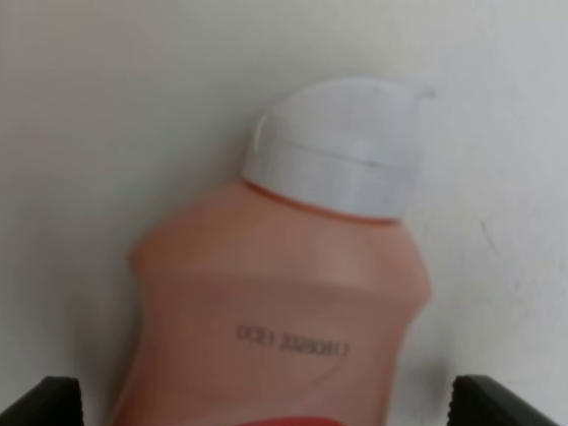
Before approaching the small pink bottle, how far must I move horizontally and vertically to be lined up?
right by 1 mm, up by 38 mm
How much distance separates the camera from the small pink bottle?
approximately 86 mm
